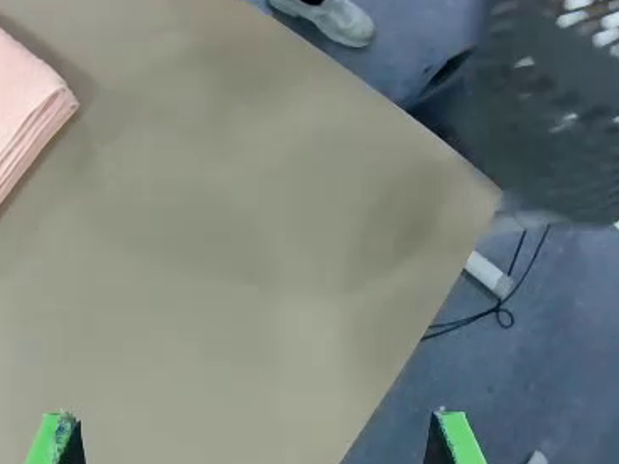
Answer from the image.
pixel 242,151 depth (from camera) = 66.3 cm
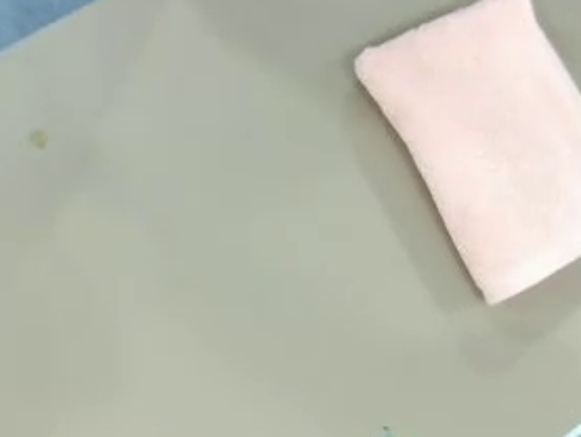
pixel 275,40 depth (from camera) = 73.9 cm
